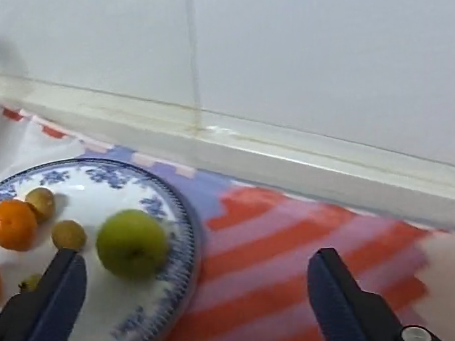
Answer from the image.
To get the green apple out of the picture by the longest sideways route, do I slide it left or right? right
Suppose a toy car drives from the green apple straight to the photo's left side. Does it have to cross the middle of the photo? no
